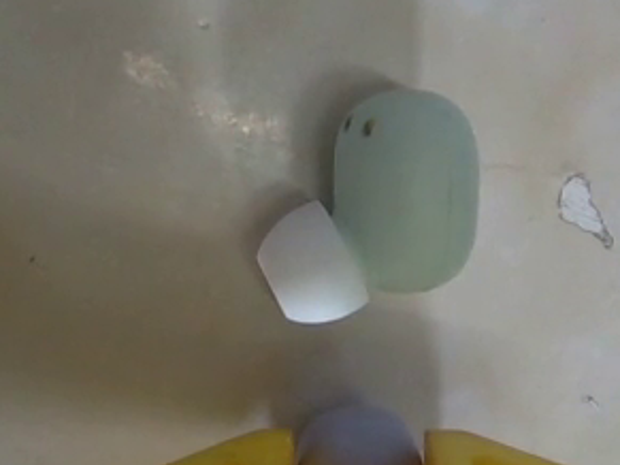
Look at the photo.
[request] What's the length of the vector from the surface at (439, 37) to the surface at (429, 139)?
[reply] about 0.017 m
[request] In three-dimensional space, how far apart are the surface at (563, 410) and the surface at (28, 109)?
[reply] about 0.079 m
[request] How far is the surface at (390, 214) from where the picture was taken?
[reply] about 0.083 m
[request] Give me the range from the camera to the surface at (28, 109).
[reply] about 0.080 m
